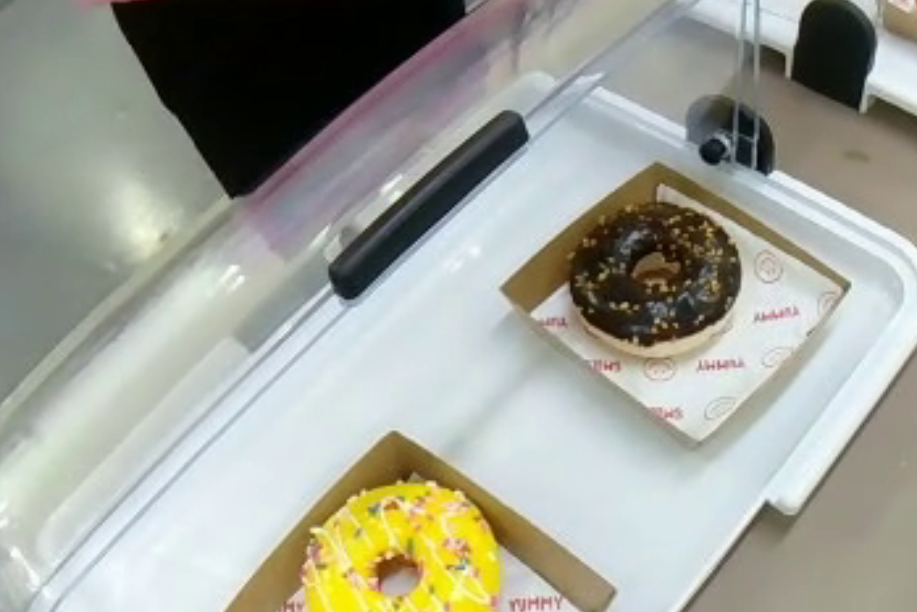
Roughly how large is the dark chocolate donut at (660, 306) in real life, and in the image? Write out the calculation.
Physical size: about 9.0 cm
Edge pixels: (571, 275), (739, 275)
Size in the image = 739 - 571 = 168 px
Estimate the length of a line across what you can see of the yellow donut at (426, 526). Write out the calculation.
Physical size: about 9.1 cm
Edge pixels: (306, 580), (500, 580)
Size in the image = 500 - 306 = 194 px
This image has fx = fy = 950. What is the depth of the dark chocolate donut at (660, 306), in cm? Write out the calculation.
Depth = focal length * physical size / size in the image = 950 * 9.0 / 168 = 50.9 cm
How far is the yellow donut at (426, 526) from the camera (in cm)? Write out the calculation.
Depth = focal length * physical size / size in the image = 950 * 9.1 / 194 = 44.6 cm
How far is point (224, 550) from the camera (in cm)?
47.3
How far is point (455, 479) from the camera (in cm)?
45.4
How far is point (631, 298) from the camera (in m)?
0.493
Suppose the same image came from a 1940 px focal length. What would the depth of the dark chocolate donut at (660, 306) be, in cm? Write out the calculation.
Depth = focal length * physical size / size in the image = 1940 * 9.0 / 168 = 103.9 cm
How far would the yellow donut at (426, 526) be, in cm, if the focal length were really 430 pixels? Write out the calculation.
Depth = focal length * physical size / size in the image = 430 * 9.1 / 194 = 20.2 cm
